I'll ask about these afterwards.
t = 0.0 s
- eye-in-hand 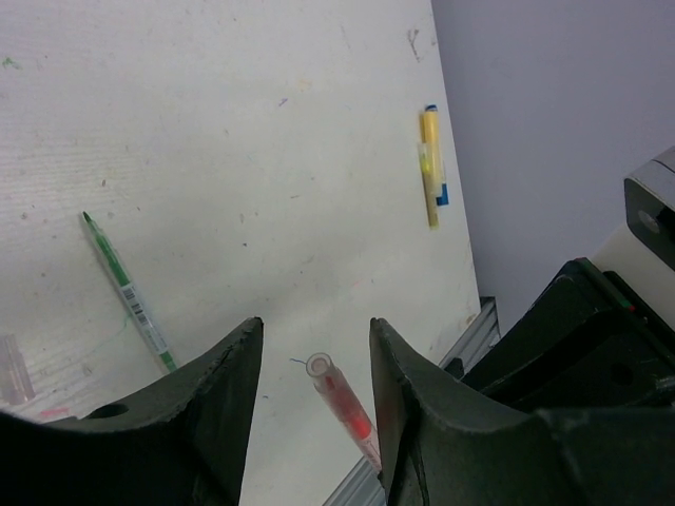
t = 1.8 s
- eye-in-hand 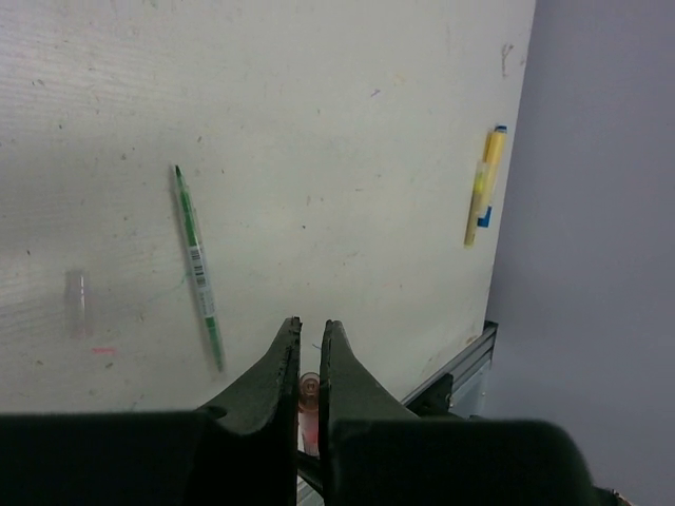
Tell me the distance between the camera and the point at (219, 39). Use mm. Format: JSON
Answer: {"result_mm": 230}
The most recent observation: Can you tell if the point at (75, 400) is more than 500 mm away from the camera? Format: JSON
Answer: {"result": false}
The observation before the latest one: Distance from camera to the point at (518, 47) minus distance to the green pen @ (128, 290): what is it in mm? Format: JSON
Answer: {"result_mm": 378}
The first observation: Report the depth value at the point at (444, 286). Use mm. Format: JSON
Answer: {"result_mm": 605}
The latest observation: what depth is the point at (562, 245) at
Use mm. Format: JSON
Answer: {"result_mm": 670}
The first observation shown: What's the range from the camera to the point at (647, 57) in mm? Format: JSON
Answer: {"result_mm": 538}
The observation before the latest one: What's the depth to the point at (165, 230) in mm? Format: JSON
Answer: {"result_mm": 266}
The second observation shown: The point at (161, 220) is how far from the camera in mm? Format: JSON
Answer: {"result_mm": 226}
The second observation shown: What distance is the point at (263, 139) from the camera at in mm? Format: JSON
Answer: {"result_mm": 269}
